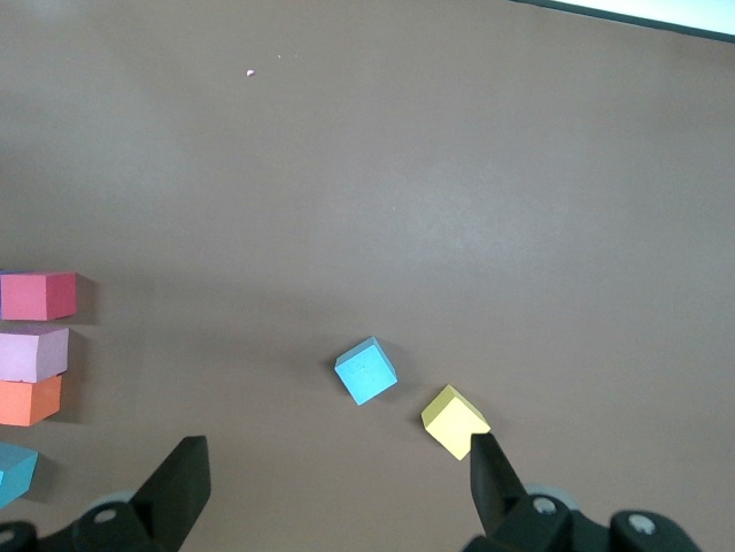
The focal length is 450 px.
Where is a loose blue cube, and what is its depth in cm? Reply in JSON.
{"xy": [365, 370], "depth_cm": 57.5}
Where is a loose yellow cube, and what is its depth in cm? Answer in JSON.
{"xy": [456, 422], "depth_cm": 57.3}
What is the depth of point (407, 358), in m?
0.630
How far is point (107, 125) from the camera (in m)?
0.616
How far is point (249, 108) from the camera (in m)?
0.611
